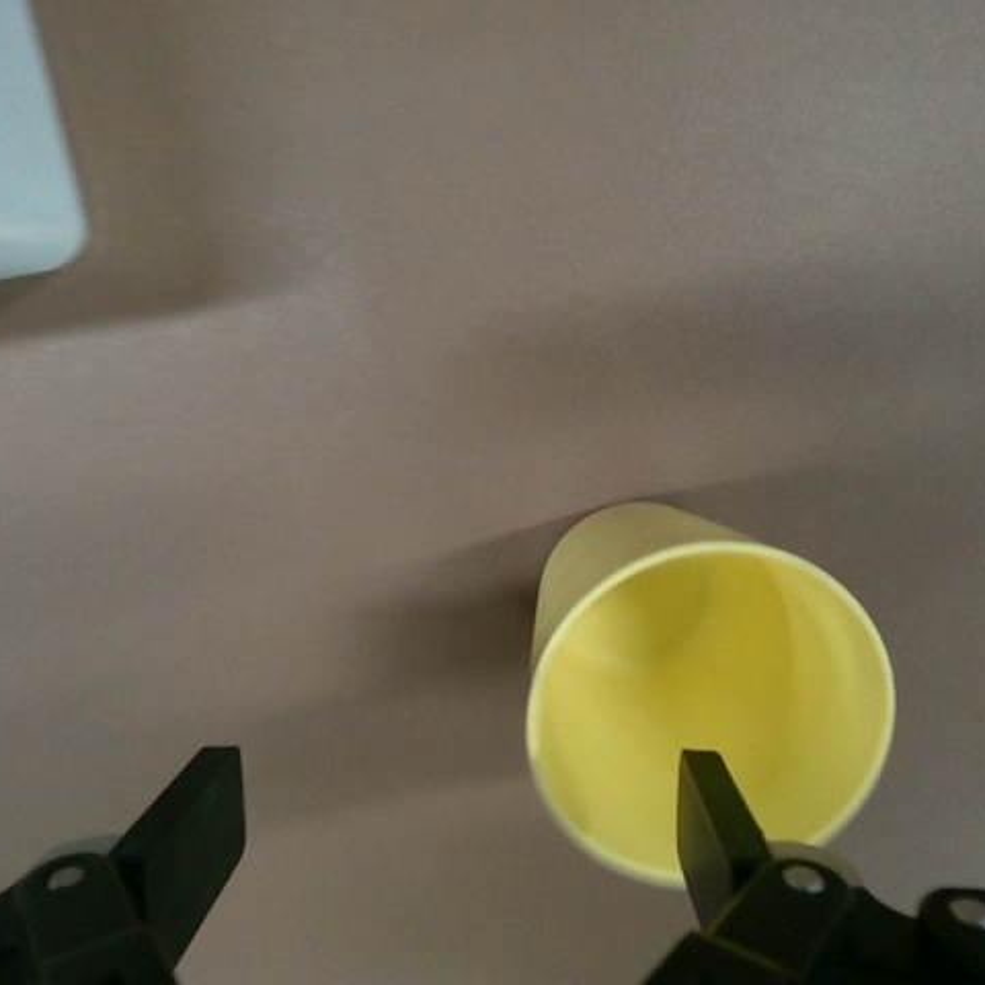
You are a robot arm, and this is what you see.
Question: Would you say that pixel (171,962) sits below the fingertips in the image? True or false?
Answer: True.

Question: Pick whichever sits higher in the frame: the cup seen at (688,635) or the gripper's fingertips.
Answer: The cup seen at (688,635).

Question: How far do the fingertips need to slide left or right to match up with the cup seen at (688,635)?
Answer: 0.065 metres to the right.

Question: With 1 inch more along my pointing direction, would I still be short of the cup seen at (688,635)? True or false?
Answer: True.

